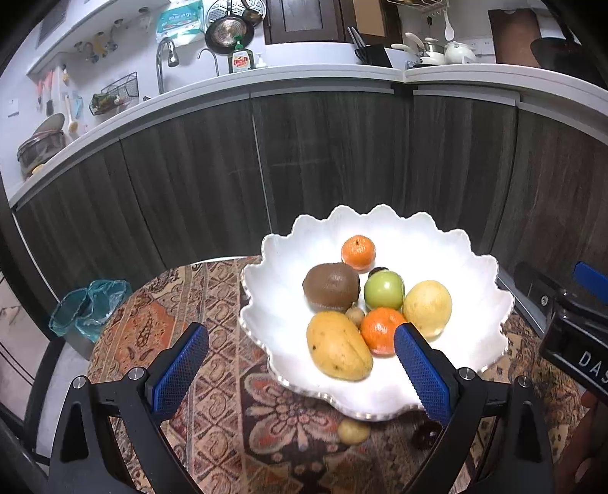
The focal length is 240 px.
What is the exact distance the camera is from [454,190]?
18.21 inches

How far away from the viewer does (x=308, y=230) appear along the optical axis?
12.59 inches

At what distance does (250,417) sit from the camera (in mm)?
165

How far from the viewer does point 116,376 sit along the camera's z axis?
0.182 metres

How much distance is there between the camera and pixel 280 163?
611 millimetres

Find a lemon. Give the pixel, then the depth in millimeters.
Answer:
(427, 307), 191 millimeters

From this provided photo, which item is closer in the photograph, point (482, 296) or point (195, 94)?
point (482, 296)

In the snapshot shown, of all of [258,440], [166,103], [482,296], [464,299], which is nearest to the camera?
[258,440]

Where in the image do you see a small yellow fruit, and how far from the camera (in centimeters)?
[353,432], 13.5 centimeters

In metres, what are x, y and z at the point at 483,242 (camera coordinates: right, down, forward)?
(0.380, -0.015, 0.391)

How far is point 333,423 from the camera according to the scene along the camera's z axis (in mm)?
158

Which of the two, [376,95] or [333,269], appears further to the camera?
[376,95]

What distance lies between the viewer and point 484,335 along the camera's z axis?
0.531 ft

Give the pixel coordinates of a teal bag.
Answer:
(88, 309)

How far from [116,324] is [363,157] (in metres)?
0.695

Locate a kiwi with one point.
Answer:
[332,286]

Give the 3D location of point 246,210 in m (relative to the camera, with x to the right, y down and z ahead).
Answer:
(-0.168, -0.108, 0.671)

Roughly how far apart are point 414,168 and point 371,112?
0.205 metres

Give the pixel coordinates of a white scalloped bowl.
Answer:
[458,363]

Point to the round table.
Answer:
(170, 343)

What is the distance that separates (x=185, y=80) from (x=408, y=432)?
132.5cm

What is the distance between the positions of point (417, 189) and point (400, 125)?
19.8 cm

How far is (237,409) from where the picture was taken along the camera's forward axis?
0.171 m
